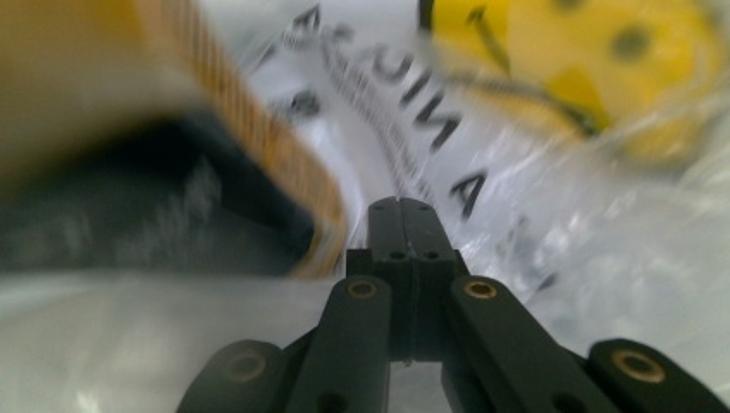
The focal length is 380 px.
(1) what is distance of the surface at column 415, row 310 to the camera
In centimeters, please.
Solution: 8.1 centimeters
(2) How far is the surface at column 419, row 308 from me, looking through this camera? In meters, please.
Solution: 0.081 meters
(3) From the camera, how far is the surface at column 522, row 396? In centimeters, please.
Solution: 4.7 centimeters
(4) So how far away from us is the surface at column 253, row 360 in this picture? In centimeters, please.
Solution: 5.5 centimeters
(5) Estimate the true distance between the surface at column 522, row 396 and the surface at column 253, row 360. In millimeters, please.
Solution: 37 millimeters
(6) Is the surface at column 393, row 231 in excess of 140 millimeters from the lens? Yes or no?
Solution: no
